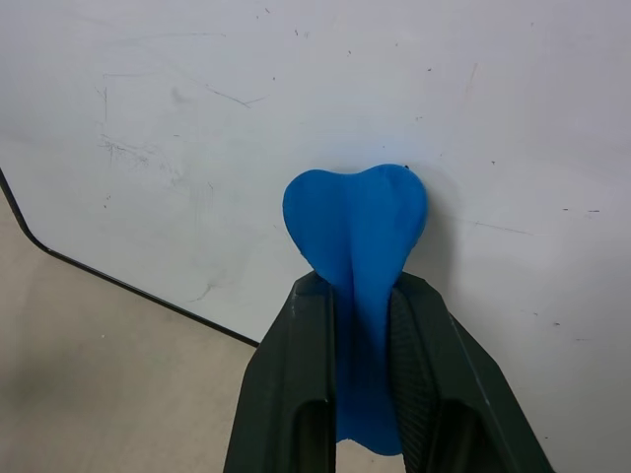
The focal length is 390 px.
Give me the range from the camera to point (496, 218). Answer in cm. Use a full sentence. Point (496, 218) has a depth from the camera of 9.5 cm.
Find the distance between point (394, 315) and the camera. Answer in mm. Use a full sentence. The camera is separated from point (394, 315) by 80 mm.
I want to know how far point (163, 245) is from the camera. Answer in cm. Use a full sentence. Point (163, 245) is at a depth of 15.0 cm.
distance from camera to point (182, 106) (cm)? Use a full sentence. From the lens, point (182, 106) is about 11.1 cm away.
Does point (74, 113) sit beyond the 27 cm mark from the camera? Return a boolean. false
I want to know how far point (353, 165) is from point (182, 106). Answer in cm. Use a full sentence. The vector from point (353, 165) to point (182, 106) has a length of 5.2 cm.
